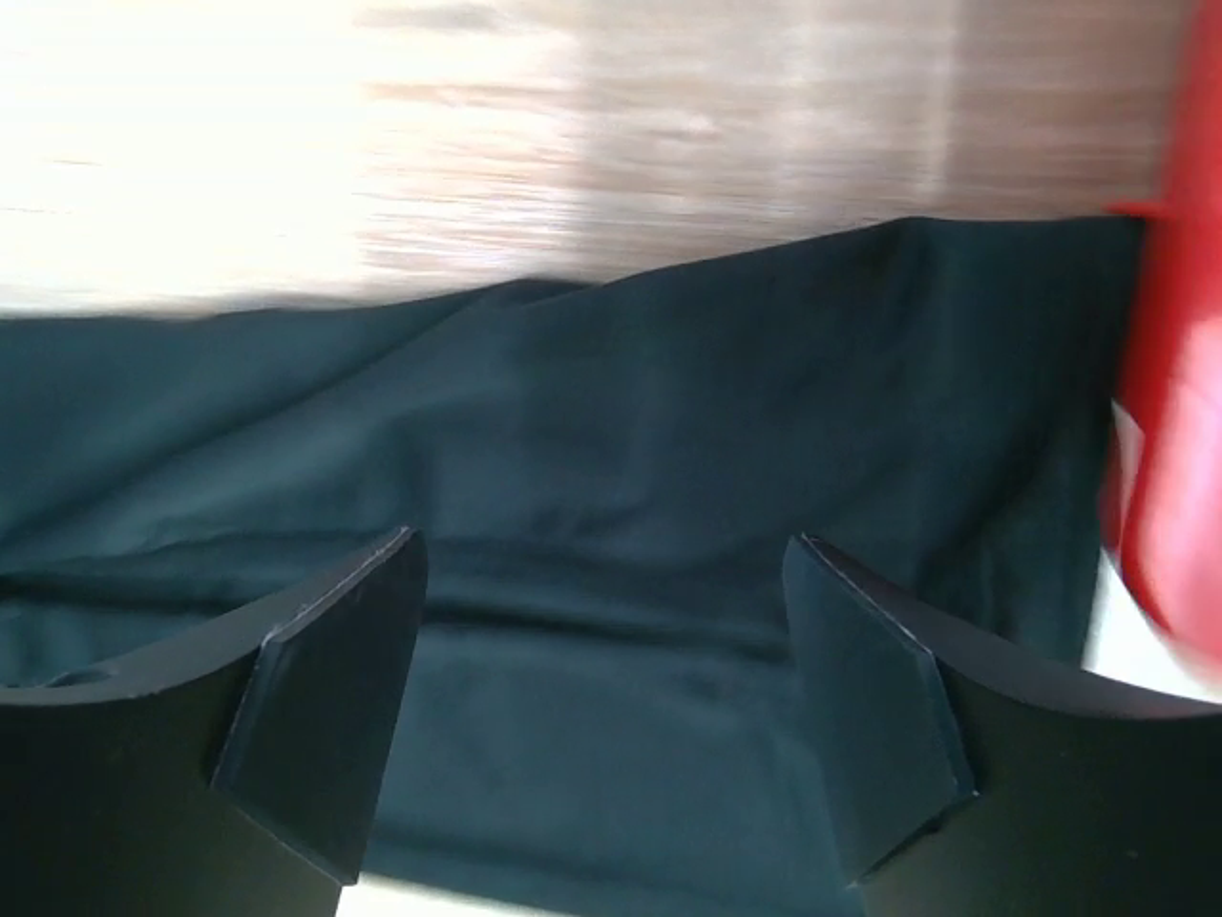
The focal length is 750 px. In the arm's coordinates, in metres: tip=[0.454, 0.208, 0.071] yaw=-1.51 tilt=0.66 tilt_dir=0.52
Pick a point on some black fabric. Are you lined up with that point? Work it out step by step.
Black fabric: pixel (608, 453)
Spot straight below the gripper: (670, 469)
Gap right in the picture ~ -0.018 m
Gap up in the picture ~ 0.003 m
Picture right, in the arm's axes = (cos(yaw), sin(yaw)) = (cos(-1.51), sin(-1.51)) = (0.061, -0.998)
Picture up, in the arm's axes = (-sin(yaw), cos(yaw)) = (0.998, 0.061)
Move = gap right * picture right + gap up * picture up = -0.018 * (0.061, -0.998) + 0.003 * (0.998, 0.061) = (0.002, 0.018) m
Target = tip + move = (0.454, 0.208) + (0.002, 0.018) = (0.456, 0.226) m
Distance to move = sqrt(0.002**2 + 0.018**2) = 0.018 m
Lined up (within 0.02 m)? 0.018 < 0.02, so yes
